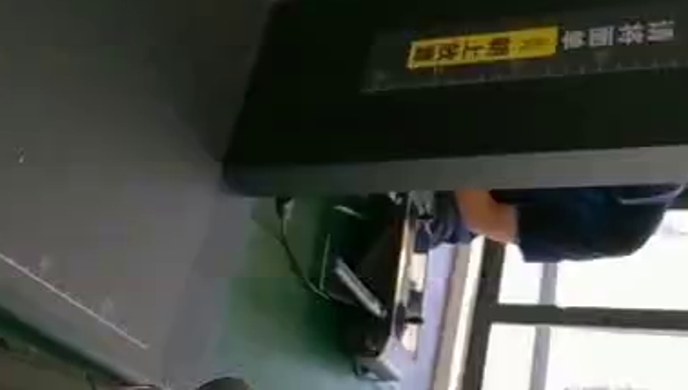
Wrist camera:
Give me the range from the camera to the spot at pixel (x=389, y=216). Use a full sentence. The spot at pixel (x=389, y=216) is at a depth of 70.3 centimetres.
Give me the range from the camera to the spot at pixel (x=629, y=95). Use a full sentence. The spot at pixel (x=629, y=95) is at a depth of 39.4 centimetres.
Give me the range from the camera to the spot at pixel (x=489, y=142). Use a full sentence. The spot at pixel (x=489, y=142) is at a depth of 41.7 centimetres.
Give me the range from the camera to the spot at pixel (x=454, y=155). Use a full sentence. The spot at pixel (x=454, y=155) is at a depth of 42.4 centimetres.
Give me the range from the camera to the spot at pixel (x=658, y=33). Use a full sentence. The spot at pixel (x=658, y=33) is at a depth of 40.5 centimetres.
